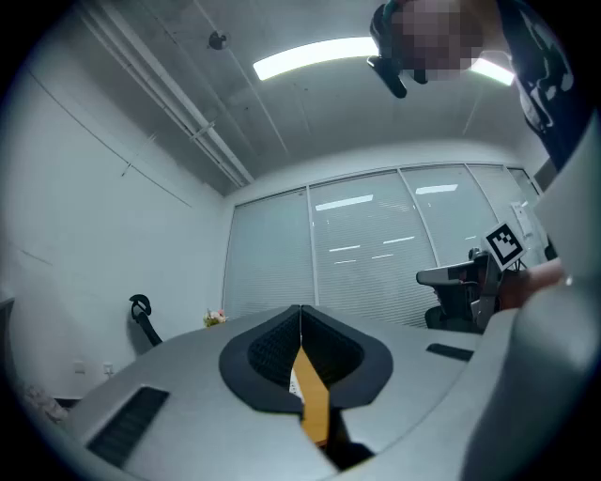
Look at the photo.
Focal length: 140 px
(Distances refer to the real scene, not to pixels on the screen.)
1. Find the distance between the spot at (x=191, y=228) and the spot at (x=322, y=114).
2.56 metres
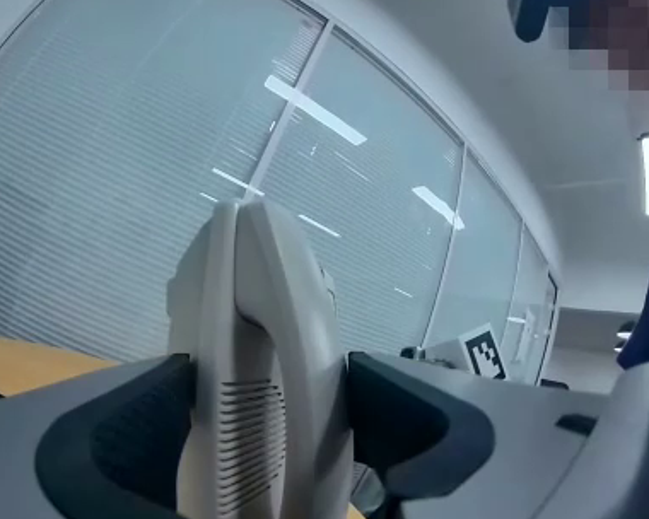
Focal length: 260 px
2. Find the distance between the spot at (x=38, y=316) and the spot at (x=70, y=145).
0.54 metres
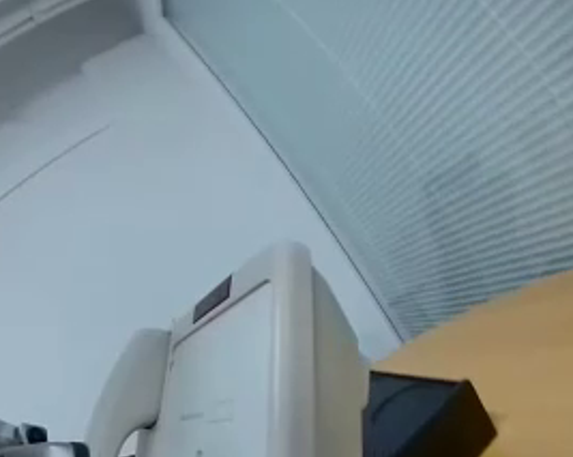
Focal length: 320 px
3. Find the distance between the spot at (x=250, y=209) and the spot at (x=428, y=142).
0.93 metres
